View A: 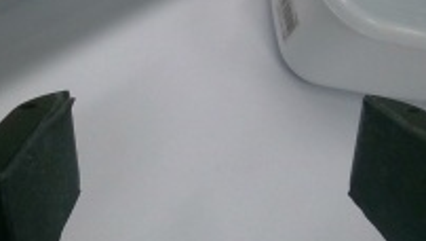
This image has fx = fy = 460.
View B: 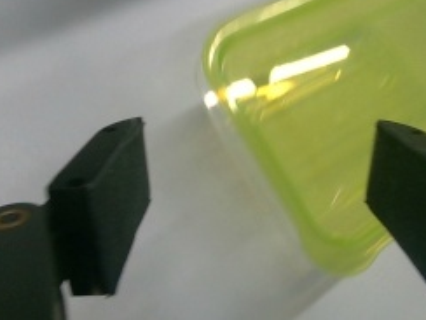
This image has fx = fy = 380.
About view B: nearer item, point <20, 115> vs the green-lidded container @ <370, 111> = point <20, 115>
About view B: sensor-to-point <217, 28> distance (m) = 0.212
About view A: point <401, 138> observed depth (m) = 0.095
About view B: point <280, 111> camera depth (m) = 0.205
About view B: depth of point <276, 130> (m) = 0.201
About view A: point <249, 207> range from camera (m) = 0.221
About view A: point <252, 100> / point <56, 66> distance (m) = 0.105
